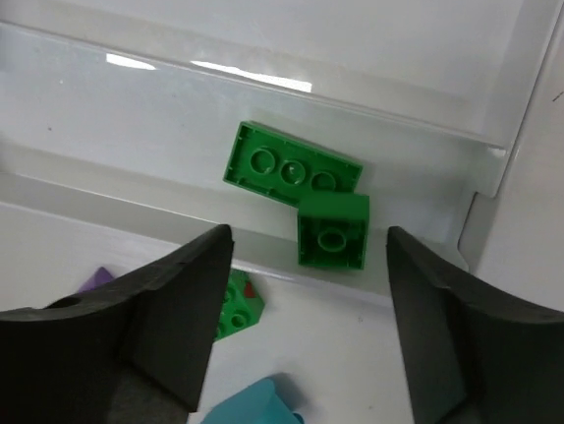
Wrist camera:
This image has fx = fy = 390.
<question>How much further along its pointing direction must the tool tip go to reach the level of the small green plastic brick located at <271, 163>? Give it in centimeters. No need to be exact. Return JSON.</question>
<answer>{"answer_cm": 5}</answer>
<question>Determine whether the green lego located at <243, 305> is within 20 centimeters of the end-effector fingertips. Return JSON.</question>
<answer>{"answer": true}</answer>
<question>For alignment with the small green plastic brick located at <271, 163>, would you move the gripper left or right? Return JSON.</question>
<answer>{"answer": "left"}</answer>
